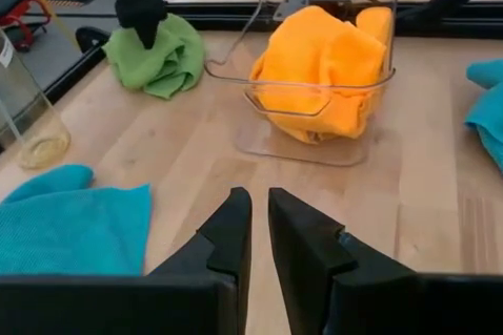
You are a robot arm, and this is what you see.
Of the two objects the orange cloth at (322, 53) and the teal towel at (65, 228), which is at the smaller distance from the gripper's fingertips?

the teal towel

The teal towel at (65, 228) doesn't move. Which way, right or left, does the green cloth at (158, 70) need to travel in the image to reach it?

left

To head to the green cloth at (158, 70), should the teal towel at (65, 228) move down or up in the image?

up

